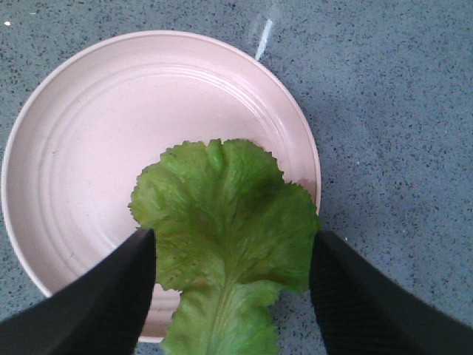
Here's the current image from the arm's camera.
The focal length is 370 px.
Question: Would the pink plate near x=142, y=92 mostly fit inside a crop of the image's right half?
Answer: no

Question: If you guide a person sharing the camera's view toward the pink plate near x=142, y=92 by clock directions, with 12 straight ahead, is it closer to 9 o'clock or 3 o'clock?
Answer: 9 o'clock

